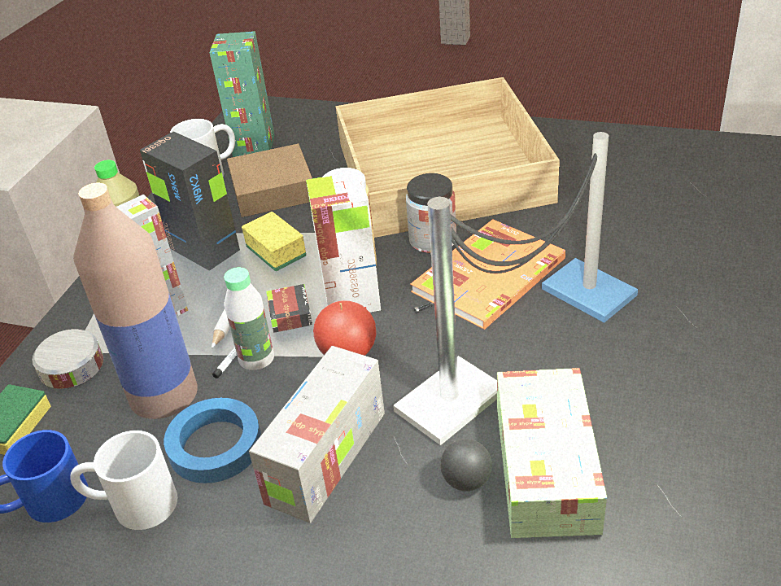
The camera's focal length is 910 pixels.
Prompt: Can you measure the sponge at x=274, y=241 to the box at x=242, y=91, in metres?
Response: 0.33 m.

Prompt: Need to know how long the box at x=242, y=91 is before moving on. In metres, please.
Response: 0.20 m.

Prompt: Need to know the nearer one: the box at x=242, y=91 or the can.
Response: The can.

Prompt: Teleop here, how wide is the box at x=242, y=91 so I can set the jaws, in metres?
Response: 0.08 m.

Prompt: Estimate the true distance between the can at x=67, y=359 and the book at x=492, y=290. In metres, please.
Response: 0.57 m.

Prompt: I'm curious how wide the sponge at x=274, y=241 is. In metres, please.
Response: 0.07 m.

